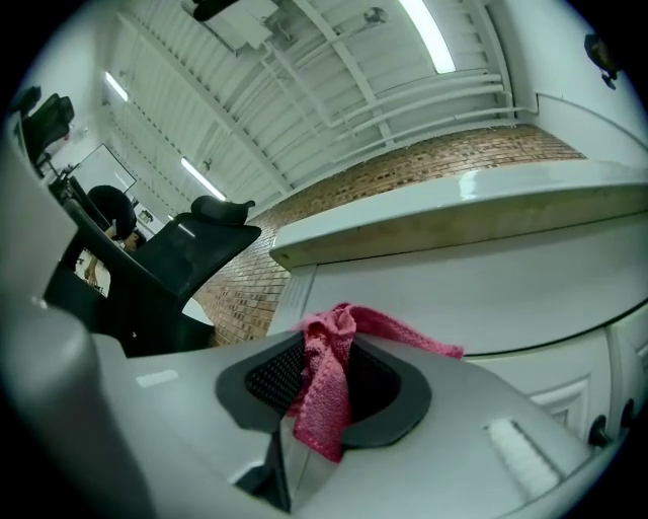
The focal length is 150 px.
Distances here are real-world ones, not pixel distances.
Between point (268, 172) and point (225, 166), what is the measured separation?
105.7 cm

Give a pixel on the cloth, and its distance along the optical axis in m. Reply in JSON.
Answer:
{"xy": [326, 381], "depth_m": 0.076}

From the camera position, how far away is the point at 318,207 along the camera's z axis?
4.894 feet

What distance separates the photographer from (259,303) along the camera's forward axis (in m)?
1.075

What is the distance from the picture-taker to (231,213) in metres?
0.641

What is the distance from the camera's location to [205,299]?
1895 millimetres

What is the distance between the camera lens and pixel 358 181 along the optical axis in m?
1.349

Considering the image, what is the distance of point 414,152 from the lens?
1.153m

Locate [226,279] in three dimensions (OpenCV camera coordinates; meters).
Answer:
(-1.316, 0.306, 1.809)

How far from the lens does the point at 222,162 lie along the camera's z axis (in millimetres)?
2333

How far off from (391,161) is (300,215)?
1082 mm

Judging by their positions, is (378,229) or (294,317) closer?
(378,229)

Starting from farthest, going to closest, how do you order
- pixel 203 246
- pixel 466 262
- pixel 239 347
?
pixel 203 246 → pixel 466 262 → pixel 239 347

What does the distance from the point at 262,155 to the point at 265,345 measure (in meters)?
2.883

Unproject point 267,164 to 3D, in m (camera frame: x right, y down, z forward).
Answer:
(-0.972, -1.541, 2.262)

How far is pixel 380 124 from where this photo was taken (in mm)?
1394

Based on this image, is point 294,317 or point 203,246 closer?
point 294,317

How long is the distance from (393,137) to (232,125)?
2.339m
